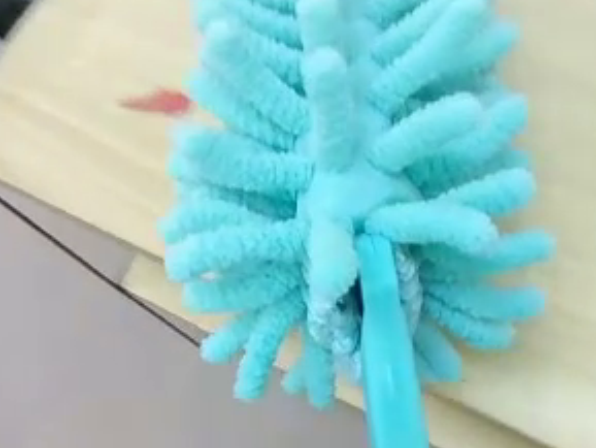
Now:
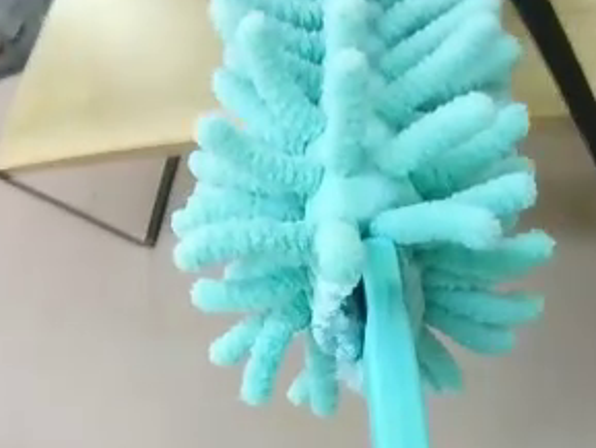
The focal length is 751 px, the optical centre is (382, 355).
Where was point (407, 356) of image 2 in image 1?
moved
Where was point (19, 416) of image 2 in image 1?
[2, 433]
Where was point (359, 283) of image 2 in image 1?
moved
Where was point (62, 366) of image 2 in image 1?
[72, 410]
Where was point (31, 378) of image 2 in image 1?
[26, 401]
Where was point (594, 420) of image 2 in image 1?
out of view
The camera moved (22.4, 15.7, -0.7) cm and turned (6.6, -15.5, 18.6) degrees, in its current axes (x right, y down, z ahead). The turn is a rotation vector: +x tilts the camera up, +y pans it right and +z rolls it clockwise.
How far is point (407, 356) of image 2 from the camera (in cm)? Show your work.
In image 1: it moved, so can't triangulate
Depth by eye ≈ 13.3 cm
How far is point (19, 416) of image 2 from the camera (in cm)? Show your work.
In image 1: (2, 433)
Lens distortion: too large to triangulate
Depth by eye ≈ 64.3 cm
